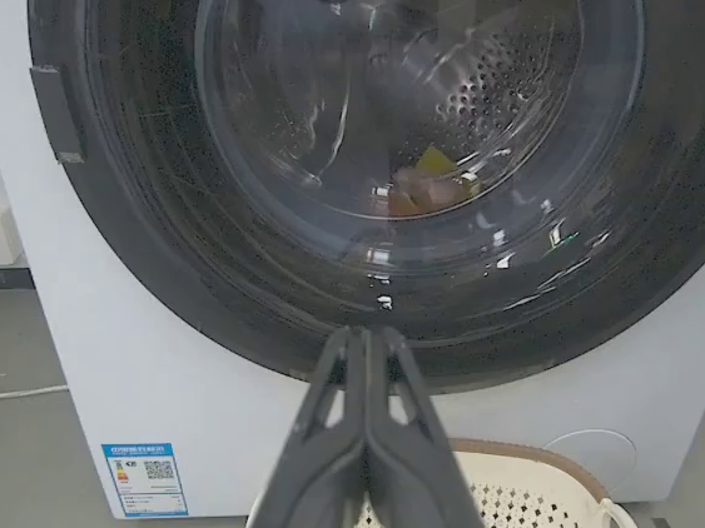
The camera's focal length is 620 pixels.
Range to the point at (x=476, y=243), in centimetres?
Measured from the camera, the point at (x=476, y=243) is 51.9 cm away.
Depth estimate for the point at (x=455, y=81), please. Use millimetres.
In camera coordinates, the point at (x=455, y=81) has a depth of 474 mm.
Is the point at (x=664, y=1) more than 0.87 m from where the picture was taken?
No
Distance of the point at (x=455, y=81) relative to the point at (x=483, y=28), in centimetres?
As the crow flies, the point at (x=483, y=28) to the point at (x=455, y=81) is 4.3 cm.
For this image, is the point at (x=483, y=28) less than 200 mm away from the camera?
No
